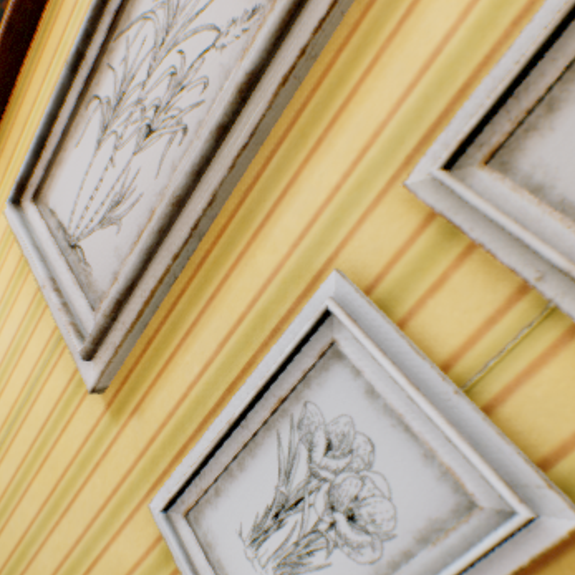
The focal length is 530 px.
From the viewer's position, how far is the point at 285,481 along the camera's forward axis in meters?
0.82

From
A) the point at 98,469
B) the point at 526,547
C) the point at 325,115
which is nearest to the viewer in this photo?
the point at 526,547

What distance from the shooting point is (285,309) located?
35.2 inches

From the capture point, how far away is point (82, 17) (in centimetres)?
150

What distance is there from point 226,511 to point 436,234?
564 millimetres

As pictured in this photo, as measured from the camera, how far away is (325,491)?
2.54ft

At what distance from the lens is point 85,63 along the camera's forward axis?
138cm

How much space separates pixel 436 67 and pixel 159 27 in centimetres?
69

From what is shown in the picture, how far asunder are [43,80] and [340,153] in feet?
3.78

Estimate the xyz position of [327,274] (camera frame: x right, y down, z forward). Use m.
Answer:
(0.06, -0.02, 0.86)

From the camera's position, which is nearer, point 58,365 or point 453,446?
point 453,446

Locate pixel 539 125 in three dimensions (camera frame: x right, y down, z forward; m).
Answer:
(0.30, -0.19, 0.70)

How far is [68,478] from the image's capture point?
3.96 feet

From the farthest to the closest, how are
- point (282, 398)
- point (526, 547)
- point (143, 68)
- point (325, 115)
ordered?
point (143, 68) → point (325, 115) → point (282, 398) → point (526, 547)

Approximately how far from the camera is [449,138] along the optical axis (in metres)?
0.76

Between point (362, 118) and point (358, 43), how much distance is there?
12 cm

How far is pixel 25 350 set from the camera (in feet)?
4.70

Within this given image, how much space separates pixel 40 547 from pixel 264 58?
1.24m

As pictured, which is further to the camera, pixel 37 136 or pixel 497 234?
pixel 37 136

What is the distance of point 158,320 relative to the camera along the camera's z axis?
1093 millimetres

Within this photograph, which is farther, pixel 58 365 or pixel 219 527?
pixel 58 365

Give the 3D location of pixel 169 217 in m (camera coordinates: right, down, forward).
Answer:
(-0.23, -0.13, 1.04)

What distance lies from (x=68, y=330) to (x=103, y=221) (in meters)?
0.27
